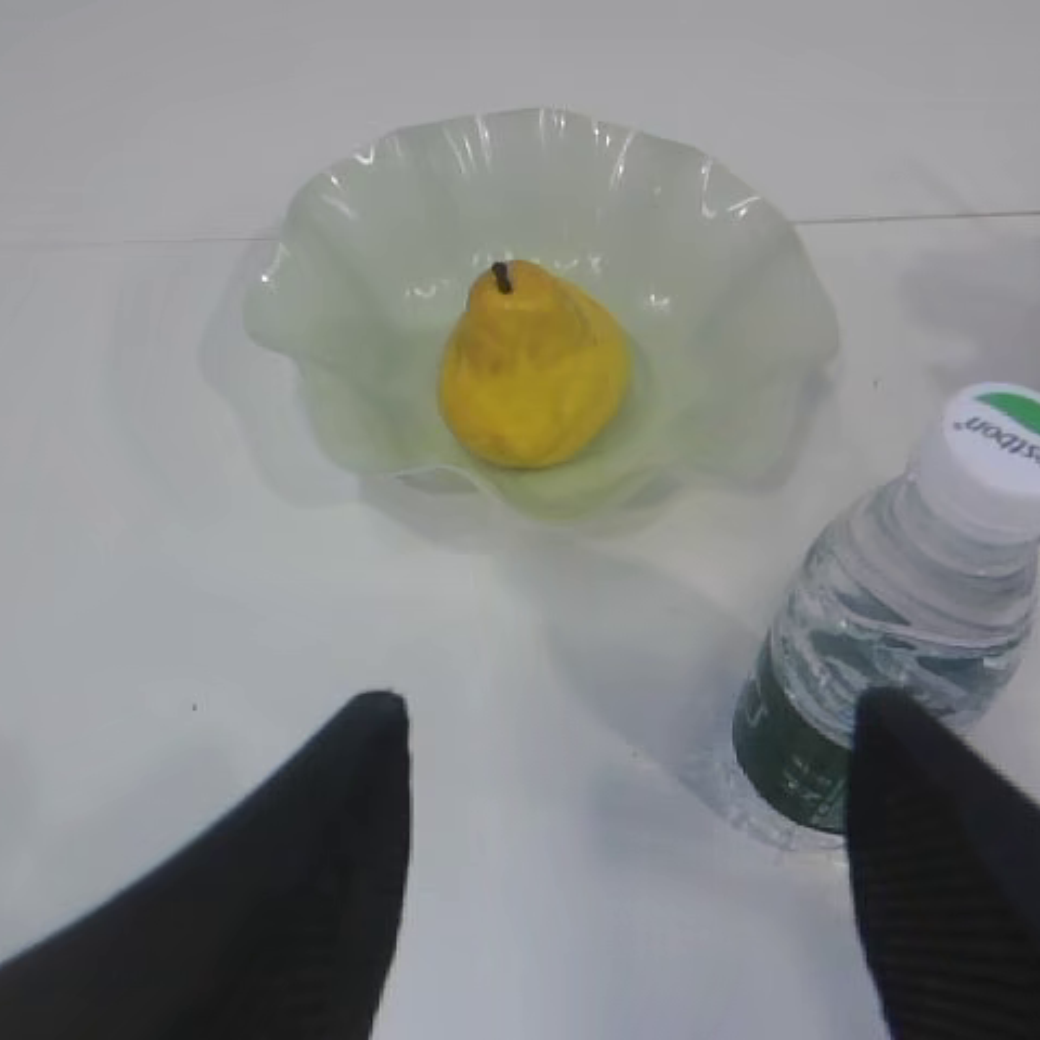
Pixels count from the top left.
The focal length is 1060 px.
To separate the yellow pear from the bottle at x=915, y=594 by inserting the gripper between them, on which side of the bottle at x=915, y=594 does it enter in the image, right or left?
Left
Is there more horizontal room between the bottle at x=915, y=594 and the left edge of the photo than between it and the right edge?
Yes
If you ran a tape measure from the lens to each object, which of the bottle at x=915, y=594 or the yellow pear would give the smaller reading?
The bottle
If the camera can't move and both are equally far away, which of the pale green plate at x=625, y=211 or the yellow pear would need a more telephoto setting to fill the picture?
The yellow pear
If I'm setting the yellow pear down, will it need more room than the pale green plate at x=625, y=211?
No
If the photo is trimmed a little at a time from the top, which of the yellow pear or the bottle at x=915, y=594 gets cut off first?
The yellow pear
